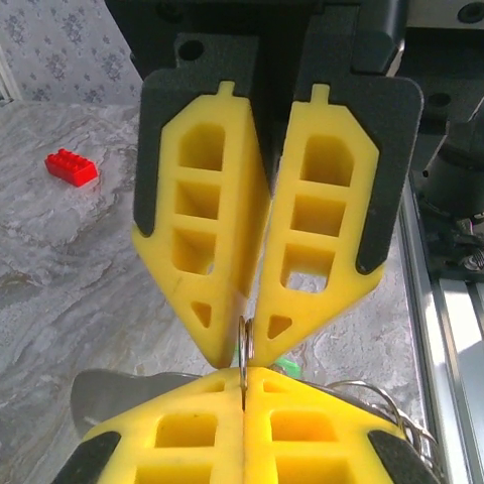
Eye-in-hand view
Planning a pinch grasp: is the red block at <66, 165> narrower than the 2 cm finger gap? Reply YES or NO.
NO
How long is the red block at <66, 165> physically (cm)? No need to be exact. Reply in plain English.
Based on the photo, the length of the red block at <66, 165> is estimated at 7 cm.
